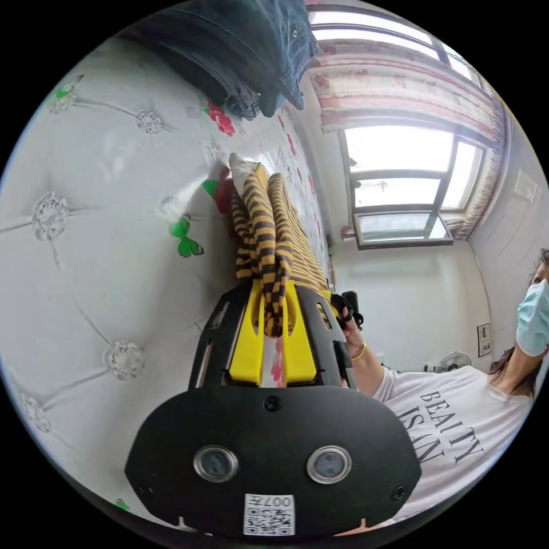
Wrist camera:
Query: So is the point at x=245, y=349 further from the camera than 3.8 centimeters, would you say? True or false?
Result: True.
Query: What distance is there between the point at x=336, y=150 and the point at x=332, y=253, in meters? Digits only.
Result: 1.409
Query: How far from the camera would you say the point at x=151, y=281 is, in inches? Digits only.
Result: 4.1
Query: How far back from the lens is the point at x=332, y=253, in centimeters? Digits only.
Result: 222.2
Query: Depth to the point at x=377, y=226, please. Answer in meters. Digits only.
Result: 1.944
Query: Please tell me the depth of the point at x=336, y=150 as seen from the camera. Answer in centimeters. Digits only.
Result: 105.6
